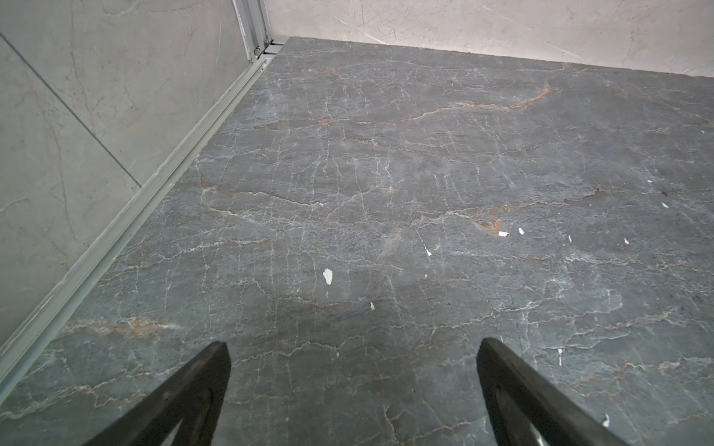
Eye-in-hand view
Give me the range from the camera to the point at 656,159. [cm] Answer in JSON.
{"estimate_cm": 22.9}
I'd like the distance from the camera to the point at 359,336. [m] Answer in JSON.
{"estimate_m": 0.151}
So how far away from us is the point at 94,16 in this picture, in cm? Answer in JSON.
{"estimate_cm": 21.1}
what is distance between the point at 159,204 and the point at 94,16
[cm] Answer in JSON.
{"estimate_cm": 16.3}
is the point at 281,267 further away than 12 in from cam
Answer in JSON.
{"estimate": false}
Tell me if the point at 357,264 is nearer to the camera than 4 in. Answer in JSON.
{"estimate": false}
